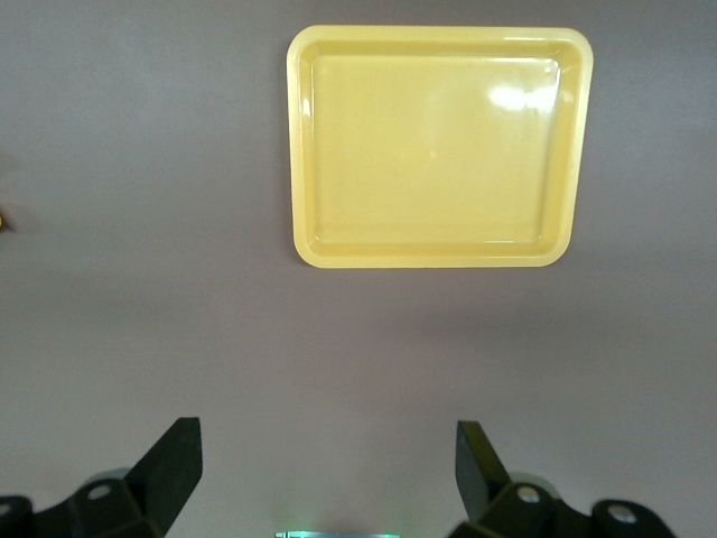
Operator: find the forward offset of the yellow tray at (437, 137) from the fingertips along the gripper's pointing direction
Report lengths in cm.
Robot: 36.9 centimeters
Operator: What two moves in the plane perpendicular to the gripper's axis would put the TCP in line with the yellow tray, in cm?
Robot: right 10.4 centimeters and up 17.6 centimeters
